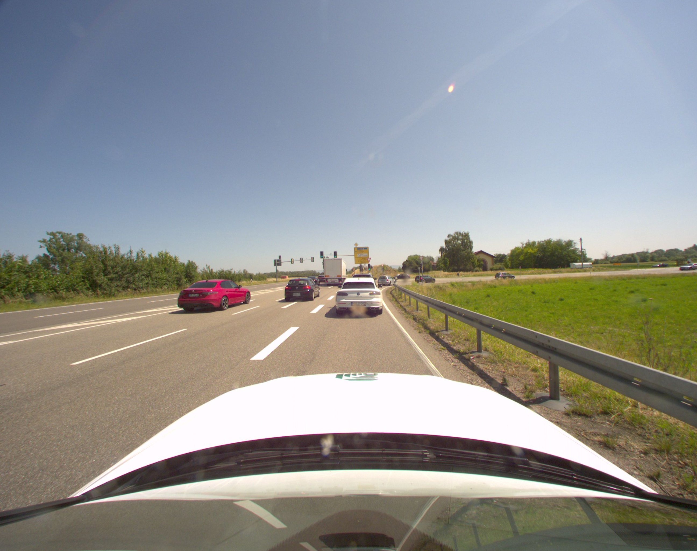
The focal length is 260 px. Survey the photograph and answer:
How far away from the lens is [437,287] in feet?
121

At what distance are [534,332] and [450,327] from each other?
9.69m

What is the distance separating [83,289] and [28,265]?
10.6 feet

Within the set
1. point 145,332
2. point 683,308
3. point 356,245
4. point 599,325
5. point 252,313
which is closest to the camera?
point 145,332

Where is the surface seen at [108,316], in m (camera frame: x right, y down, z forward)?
(-10.42, 1.79, 11.11)

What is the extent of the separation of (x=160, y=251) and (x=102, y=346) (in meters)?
30.7

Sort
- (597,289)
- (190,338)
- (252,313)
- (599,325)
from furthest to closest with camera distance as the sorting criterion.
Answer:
(597,289) → (599,325) → (252,313) → (190,338)

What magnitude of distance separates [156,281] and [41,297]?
33.4 feet

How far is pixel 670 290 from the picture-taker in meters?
28.7

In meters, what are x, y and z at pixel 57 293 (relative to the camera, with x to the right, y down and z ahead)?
(-21.40, 1.40, 18.90)

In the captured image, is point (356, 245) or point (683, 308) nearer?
point (683, 308)

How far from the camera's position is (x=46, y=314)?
12.2 metres

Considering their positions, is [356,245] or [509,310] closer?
[509,310]

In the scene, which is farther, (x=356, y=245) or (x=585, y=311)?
(x=356, y=245)

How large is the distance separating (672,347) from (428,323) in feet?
36.6

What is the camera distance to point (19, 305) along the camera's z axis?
15.7m

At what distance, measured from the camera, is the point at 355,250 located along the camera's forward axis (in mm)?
47546

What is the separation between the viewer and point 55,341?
6.60 metres

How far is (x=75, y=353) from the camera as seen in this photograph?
18.2ft

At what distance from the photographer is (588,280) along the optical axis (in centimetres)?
4709

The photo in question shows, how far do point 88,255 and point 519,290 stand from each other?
1855 inches

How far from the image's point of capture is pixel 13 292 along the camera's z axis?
1668 cm

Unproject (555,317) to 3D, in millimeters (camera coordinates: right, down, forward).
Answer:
(13200, 2811, 17069)
